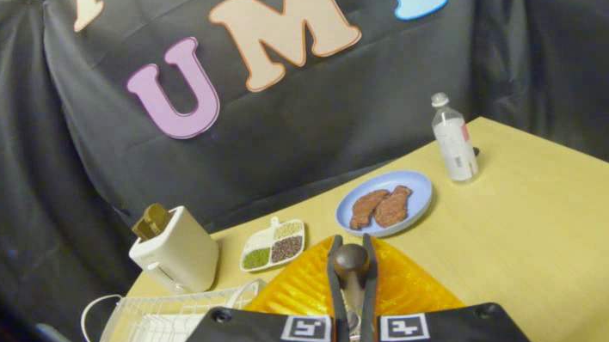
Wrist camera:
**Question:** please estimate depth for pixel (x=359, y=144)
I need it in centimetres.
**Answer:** Somewhere near 84.6 cm.

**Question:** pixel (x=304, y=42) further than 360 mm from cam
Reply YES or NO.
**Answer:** YES

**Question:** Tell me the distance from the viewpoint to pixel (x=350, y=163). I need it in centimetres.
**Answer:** Approximately 88.3 cm.

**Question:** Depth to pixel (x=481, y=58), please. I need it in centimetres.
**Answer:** Around 66.1 cm.

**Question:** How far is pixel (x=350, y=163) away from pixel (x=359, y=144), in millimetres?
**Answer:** roughly 79 mm

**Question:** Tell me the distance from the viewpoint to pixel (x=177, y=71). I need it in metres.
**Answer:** I'd estimate 0.787 m.

